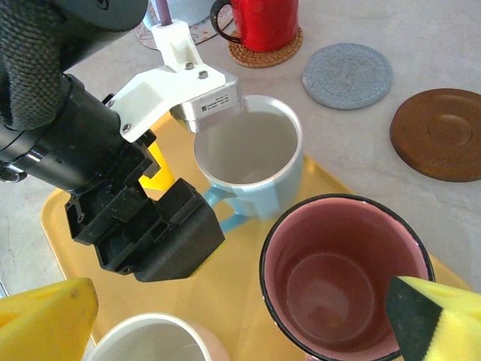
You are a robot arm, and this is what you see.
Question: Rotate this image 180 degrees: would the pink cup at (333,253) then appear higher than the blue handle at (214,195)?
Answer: yes

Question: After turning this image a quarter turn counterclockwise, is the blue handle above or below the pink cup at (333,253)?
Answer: below

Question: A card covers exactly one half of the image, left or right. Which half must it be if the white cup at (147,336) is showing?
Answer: right

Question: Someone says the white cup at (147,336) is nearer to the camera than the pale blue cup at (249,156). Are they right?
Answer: yes

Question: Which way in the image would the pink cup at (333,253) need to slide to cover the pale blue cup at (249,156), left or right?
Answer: left

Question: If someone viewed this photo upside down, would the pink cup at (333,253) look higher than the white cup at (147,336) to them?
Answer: no

